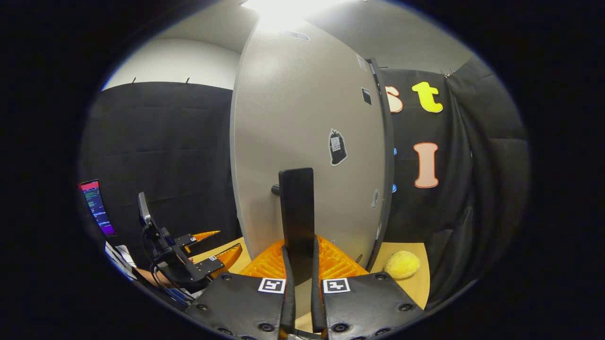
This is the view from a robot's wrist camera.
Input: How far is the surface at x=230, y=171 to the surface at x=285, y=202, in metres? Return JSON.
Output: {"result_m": 1.115}
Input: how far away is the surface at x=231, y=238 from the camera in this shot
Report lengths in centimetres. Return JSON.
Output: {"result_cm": 110.2}
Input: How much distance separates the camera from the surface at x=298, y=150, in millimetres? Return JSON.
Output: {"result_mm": 148}
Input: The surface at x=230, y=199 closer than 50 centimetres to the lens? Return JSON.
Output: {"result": false}
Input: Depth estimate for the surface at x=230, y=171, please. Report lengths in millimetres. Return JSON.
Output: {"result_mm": 1077}
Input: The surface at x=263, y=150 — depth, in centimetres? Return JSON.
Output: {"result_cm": 12.4}
